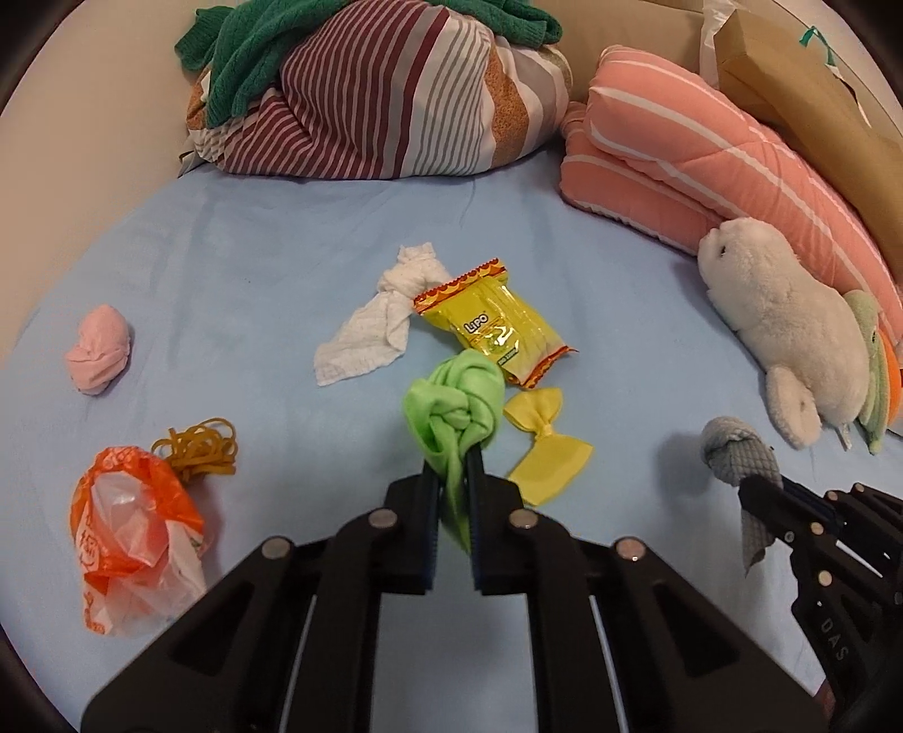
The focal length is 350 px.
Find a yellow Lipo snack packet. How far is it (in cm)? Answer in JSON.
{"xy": [474, 306], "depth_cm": 20.0}
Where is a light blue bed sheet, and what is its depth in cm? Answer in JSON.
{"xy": [230, 276], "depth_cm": 24.0}
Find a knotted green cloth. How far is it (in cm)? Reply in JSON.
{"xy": [452, 410], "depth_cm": 10.8}
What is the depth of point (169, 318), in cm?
20.9
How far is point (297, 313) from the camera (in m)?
0.22
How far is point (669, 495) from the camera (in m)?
0.17
